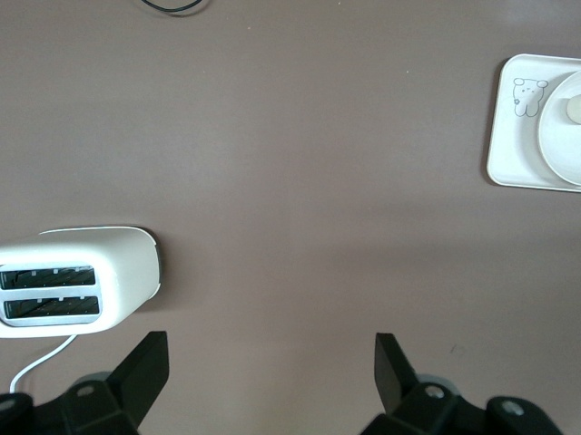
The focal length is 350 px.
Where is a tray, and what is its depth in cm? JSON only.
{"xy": [514, 146], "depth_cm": 61.4}
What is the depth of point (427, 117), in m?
0.608
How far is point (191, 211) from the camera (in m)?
0.619
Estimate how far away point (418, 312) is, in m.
0.651
